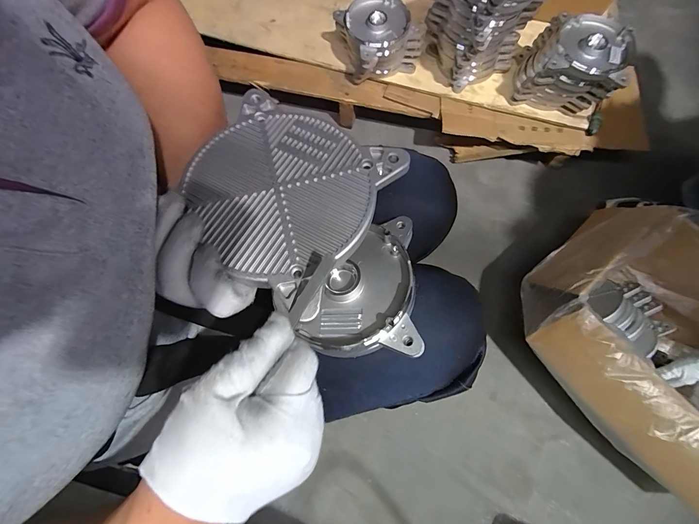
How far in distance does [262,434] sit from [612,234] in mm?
657

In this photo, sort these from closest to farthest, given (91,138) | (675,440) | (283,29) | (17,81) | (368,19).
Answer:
(17,81)
(91,138)
(675,440)
(368,19)
(283,29)

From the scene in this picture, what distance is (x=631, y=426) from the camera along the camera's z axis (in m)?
0.484

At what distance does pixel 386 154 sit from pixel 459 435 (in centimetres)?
62.2

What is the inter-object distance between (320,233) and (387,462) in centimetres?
59.4

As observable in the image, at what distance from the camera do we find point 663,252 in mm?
587

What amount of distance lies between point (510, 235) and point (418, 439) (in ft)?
1.591

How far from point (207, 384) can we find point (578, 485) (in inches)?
29.94

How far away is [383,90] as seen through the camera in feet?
2.446

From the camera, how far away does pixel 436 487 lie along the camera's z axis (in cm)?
62.2

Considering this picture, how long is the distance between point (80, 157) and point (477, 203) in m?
0.740

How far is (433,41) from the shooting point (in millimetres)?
719

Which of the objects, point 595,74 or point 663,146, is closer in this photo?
point 595,74

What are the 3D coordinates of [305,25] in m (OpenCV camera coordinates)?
(-0.104, -0.560, 0.767)

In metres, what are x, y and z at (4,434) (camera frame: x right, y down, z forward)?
(-0.141, 0.070, 0.132)

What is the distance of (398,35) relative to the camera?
0.666m

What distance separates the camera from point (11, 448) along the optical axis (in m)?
0.135

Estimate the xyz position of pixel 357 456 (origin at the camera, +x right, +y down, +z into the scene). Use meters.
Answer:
(0.017, 0.385, 0.640)

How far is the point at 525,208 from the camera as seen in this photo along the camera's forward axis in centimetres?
76.3

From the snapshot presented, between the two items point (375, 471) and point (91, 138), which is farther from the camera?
point (375, 471)

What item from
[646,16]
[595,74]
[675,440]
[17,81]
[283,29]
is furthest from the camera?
[646,16]

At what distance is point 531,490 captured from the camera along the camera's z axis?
0.612 m

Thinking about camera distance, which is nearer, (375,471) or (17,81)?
(17,81)
